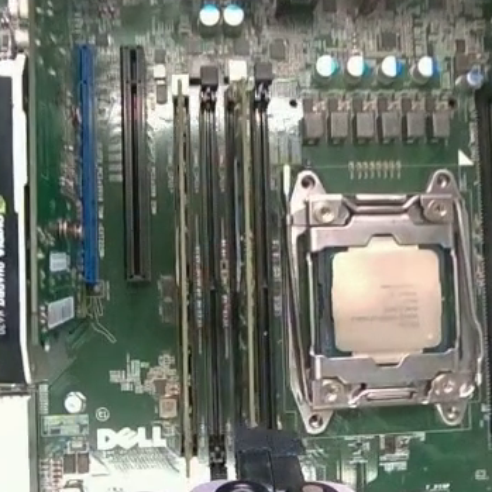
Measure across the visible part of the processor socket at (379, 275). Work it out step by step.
Actual span ≈ 8.3 cm
Opposite edges: (375, 194), (387, 405)
Span in pixels = sqrt((387 - 375)^2 + (405 - 194)^2) = 211 px
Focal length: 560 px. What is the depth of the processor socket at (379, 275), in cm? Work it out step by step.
Distance from the camera = focal length * actual span / span in pixels = 560 * 8.3 / 211 = 22.0 cm
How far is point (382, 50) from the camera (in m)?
0.228
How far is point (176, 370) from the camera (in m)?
0.216
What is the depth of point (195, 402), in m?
0.215
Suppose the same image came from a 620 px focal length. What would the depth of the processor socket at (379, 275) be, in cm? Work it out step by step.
Distance from the camera = focal length * actual span / span in pixels = 620 * 8.3 / 211 = 24.4 cm
